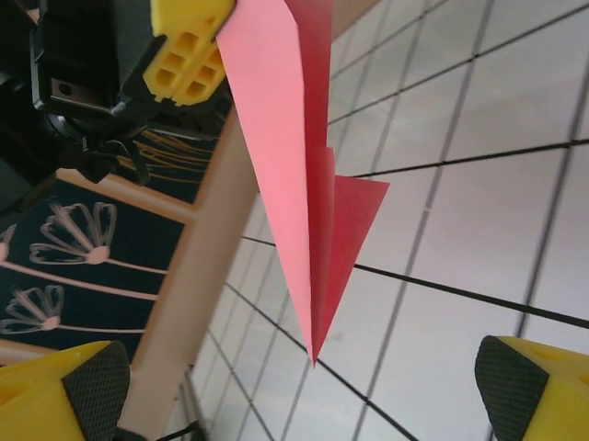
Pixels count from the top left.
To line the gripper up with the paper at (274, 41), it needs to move 1.0 centimeters to the left.
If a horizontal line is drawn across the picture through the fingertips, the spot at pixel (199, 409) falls below it.
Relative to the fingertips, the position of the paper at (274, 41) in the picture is higher.
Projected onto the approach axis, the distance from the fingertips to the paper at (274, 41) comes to 9.2 centimeters.
